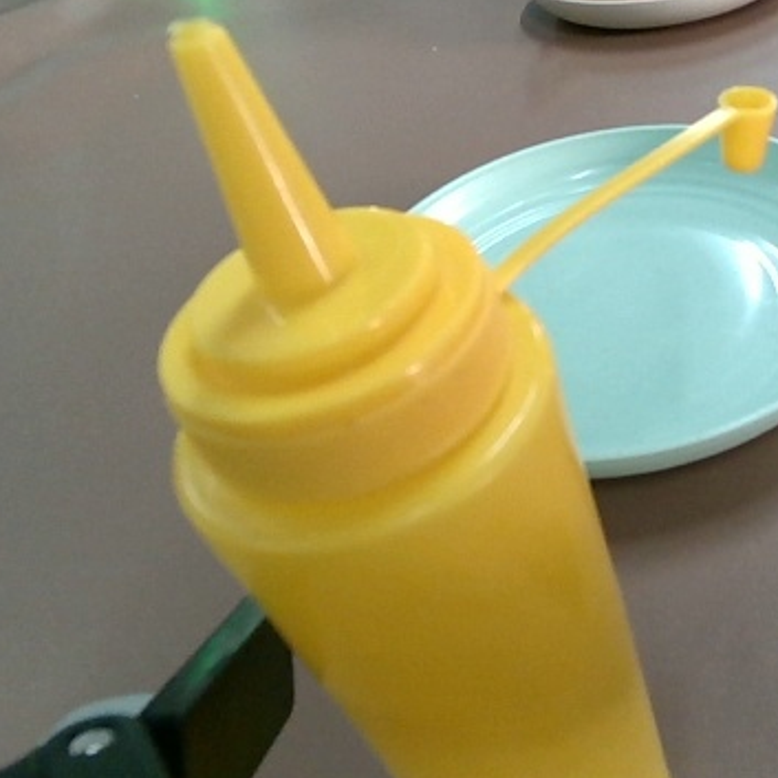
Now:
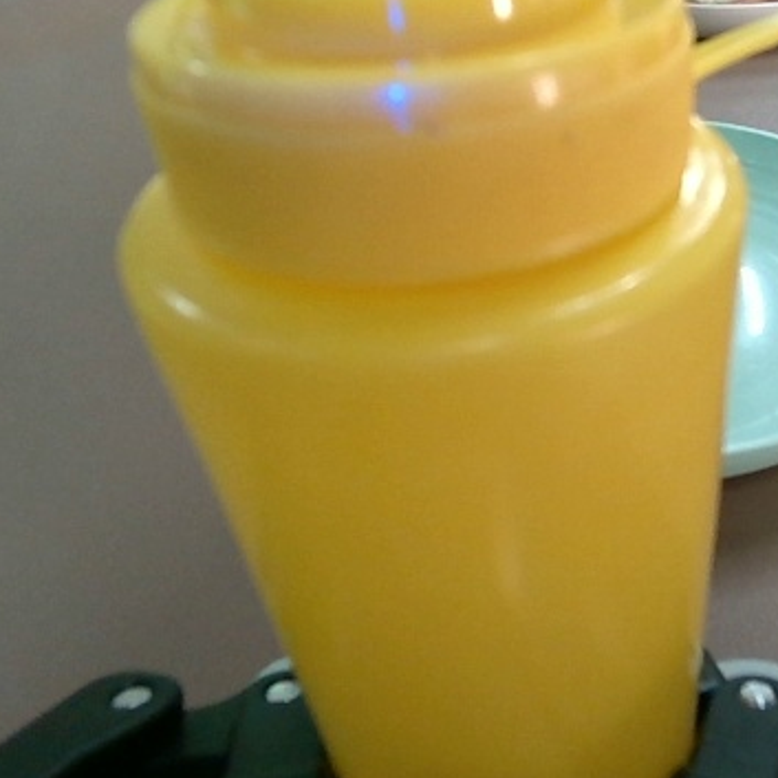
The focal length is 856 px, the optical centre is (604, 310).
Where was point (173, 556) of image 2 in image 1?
hidden
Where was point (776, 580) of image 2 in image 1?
[767, 530]
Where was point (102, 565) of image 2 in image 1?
[226, 599]
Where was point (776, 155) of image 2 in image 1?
hidden
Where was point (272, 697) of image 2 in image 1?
on the gripper
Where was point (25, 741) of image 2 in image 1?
on the gripper
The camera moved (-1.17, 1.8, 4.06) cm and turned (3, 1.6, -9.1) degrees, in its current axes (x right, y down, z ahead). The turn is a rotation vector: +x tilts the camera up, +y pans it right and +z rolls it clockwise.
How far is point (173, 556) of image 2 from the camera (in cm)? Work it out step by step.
Match in image 1: hidden, so can't triangulate
Depth by eye ≈ 20.3 cm
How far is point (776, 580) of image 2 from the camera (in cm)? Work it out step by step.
Match in image 1: (767, 530)
Lens distortion: small
Without the rotation = (767, 530) rotated by (-3, -1.6, 9.1) degrees = (704, 599)
Shift in x = 704 - 776 = -72 px
Pixels from centre = 704 - 604 = 100 px
Depth = (focal length × move right - pixels from centre × move ahead) / shift = (856 × (-1.17) - 100 × 4.06) / (-72) = (-1001.52 - 406) / (-72) = -1407.52 / (-72) = 19.5 cm
